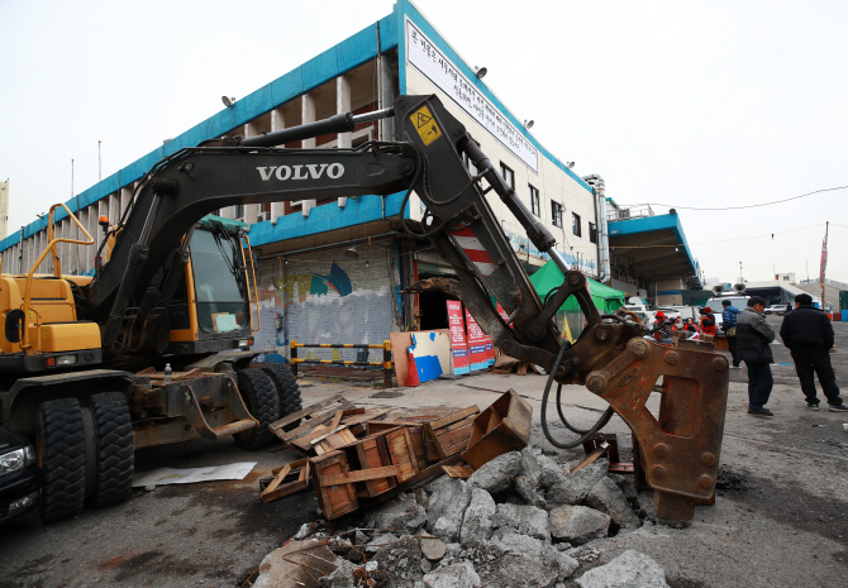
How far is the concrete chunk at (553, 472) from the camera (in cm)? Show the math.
Endpoints: (537, 455), (558, 482)
Physical size ≈ 29.0 cm
Size in the image = √((558 − 537)² + (482 − 455)²) = 34 px
Focal length ≈ 430 px
Distance = focal length × physical size / size in the image = 430 × 29.0 / 34 = 366.8 cm
